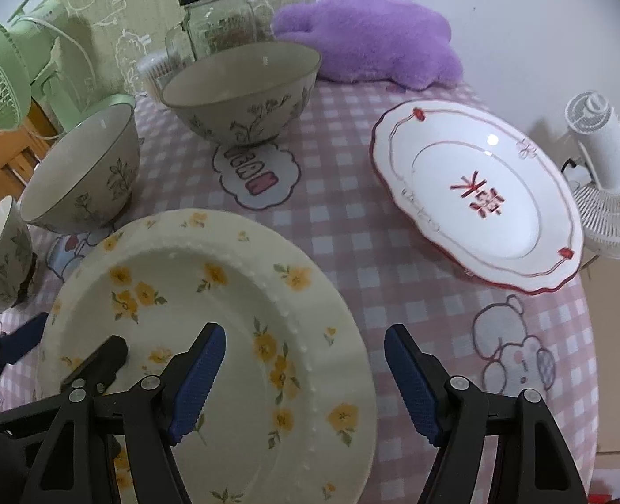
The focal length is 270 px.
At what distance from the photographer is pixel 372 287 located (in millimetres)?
150

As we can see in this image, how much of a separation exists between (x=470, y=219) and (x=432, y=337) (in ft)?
0.283

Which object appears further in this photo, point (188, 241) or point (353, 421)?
point (188, 241)

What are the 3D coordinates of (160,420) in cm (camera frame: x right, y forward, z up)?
(-4.3, 5.8, -4.8)

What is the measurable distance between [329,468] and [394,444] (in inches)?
1.84

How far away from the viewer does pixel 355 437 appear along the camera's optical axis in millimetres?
84

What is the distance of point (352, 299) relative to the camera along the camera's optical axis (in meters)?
0.147

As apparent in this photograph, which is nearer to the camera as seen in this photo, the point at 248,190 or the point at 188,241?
the point at 188,241

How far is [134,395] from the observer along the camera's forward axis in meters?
0.062

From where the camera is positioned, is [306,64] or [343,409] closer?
[343,409]

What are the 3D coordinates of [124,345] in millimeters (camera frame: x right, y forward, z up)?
(-109, 127, -55)

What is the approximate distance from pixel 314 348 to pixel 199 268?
0.074 metres

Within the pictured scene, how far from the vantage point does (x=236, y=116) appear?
15.3 cm

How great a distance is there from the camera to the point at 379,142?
162mm

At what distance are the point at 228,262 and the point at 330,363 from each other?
0.068 m

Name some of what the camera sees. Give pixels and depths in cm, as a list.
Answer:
- yellow-flowered plate (236, 389): 11.7 cm
- red-trimmed plate (479, 202): 16.9 cm

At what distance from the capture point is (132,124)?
15.1cm

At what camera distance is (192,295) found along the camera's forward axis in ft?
0.455
